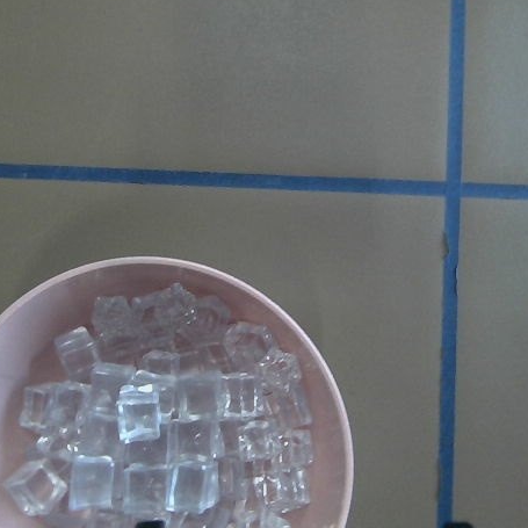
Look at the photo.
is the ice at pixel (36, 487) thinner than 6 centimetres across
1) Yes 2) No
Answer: 1)
